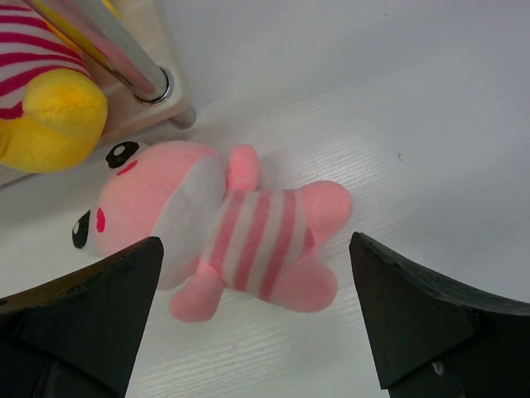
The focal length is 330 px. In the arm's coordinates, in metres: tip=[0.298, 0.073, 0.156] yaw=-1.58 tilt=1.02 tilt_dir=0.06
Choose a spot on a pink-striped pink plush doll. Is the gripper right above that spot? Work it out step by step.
Pink-striped pink plush doll: at (242, 238)
Going straight down, the gripper lands at: (270, 245)
Gap right in the image ≈ -0.019 m
Gap up in the image ≈ 0.005 m
Image right, in the arm's axes = (cos(yaw), sin(yaw)) = (cos(-1.58), sin(-1.58)) = (-0.009, -1.000)
Image up, in the arm's axes = (-sin(yaw), cos(yaw)) = (1.000, -0.009)
Move = gap right × image right + gap up × image up = -0.019 × (-0.009, -1.000) + 0.005 × (1.000, -0.009) = (0.005, 0.019) m
Target = tip + move = (0.298, 0.073) + (0.005, 0.019) = (0.303, 0.092) m
Length of the move = √(0.005² + 0.019²) = 0.01965 m
Lined up (within 0.02 m)? 0.01965 < 0.02, so yes
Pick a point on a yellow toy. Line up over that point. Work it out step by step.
Yellow toy: at (52, 105)
Going straight down, the gripper lands at: (270, 245)
Gap right in the image ≈ -0.098 m
Gap up in the image ≈ 0.067 m
Image right, in the arm's axes = (cos(yaw), sin(yaw)) = (cos(-1.58), sin(-1.58)) = (-0.009, -1.000)
Image up, in the arm's axes = (-sin(yaw), cos(yaw)) = (1.000, -0.009)
Move = gap right × image right + gap up × image up = -0.098 × (-0.009, -1.000) + 0.067 × (1.000, -0.009) = (0.068, 0.097) m
Target = tip + move = (0.298, 0.073) + (0.068, 0.097) = (0.366, 0.170) m
Length of the move = √(0.068² + 0.097²) = 0.118 m
Lined up before moving (within 0.02 m)? 0.118 ≥ 0.02, so no
